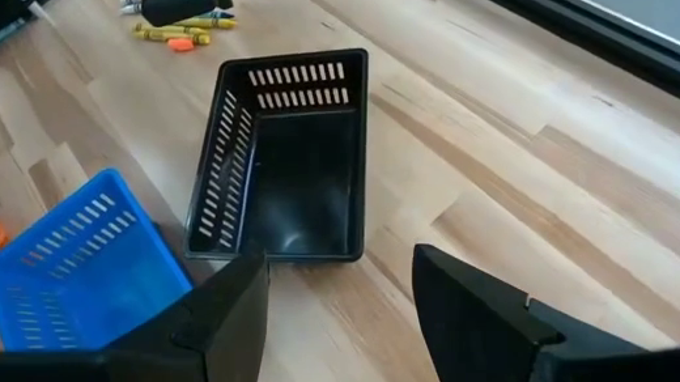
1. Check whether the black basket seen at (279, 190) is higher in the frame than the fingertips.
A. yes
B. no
A
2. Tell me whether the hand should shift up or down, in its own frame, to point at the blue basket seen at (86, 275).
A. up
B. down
B
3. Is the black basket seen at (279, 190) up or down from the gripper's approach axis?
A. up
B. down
B
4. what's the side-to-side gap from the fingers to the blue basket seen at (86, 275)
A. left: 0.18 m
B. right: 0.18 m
A
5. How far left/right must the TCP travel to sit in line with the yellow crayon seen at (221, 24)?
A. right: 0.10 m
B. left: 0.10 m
B
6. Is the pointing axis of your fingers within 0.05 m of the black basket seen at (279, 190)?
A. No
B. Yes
A
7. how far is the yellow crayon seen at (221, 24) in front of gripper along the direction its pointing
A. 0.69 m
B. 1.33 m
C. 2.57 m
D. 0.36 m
D
